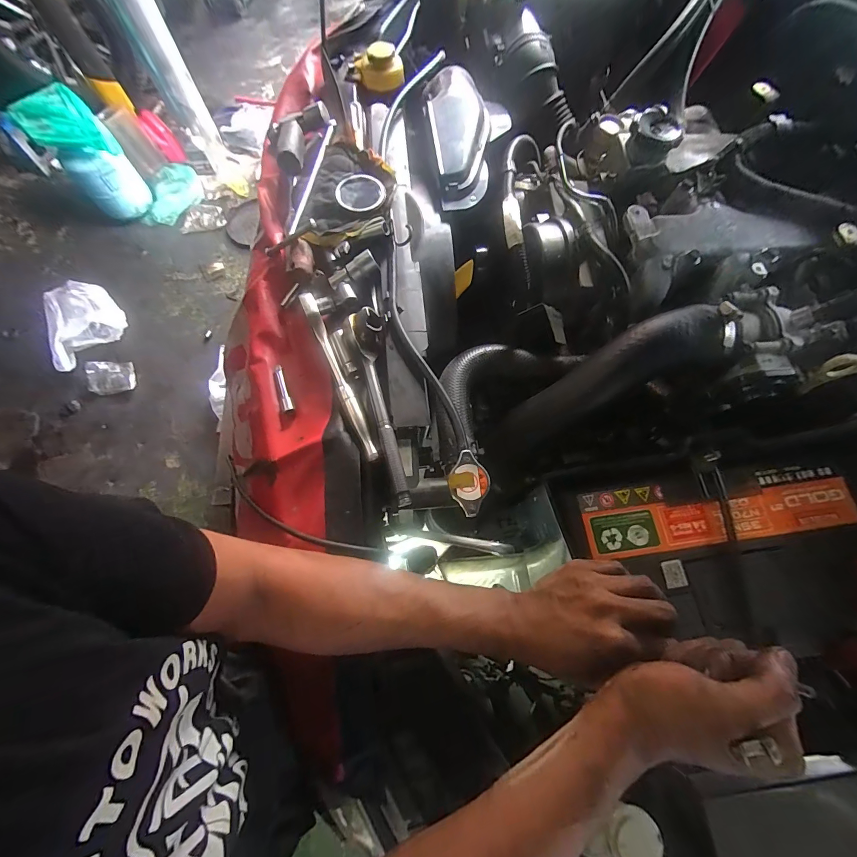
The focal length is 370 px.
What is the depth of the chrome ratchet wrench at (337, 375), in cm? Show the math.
Edge pixels: (302, 293), (374, 462)
True size across the line of sight ≈ 22.3 cm
Size in pixels = √((374 - 302)² + (462 - 293)²) = 184 px
Distance = focal length · true size / size in pixels = 370 · 22.3 / 184 = 44.8 cm
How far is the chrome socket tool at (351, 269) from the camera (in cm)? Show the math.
Edge pixels: (331, 287), (373, 257)
True size across the line of sight ≈ 6.8 cm
Size in pixels = √((373 - 331)² + (287 - 257)²) = 52 px
Distance = focal length · true size / size in pixels = 370 · 6.8 / 52 = 48.4 cm
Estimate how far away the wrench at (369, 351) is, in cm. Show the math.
Edge pixels: (362, 307), (411, 504)
True size across the line of sight ≈ 23.5 cm
Size in pixels = √((411 - 362)² + (504 - 307)²) = 203 px
Distance = focal length · true size / size in pixels = 370 · 23.5 / 203 = 42.8 cm
